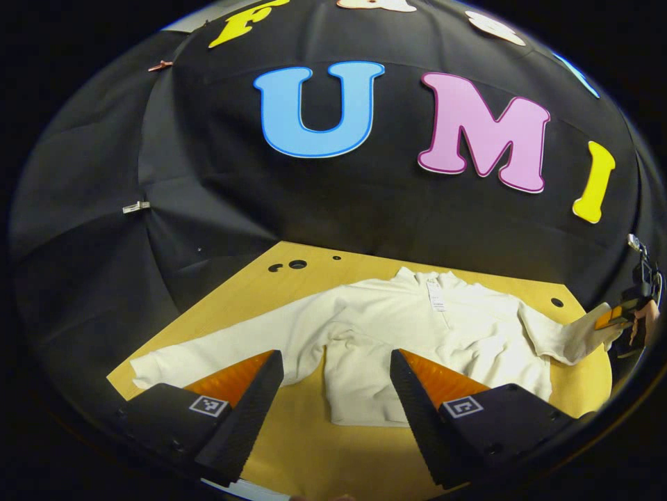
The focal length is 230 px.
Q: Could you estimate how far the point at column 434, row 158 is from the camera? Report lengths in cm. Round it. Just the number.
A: 44
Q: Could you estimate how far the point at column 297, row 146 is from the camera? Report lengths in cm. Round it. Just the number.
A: 51
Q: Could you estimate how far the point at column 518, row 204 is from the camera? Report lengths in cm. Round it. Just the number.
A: 41
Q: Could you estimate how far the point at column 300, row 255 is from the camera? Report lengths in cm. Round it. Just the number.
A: 72
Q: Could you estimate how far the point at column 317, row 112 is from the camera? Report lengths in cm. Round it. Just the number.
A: 44
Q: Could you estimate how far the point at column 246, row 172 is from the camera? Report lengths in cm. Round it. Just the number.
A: 63
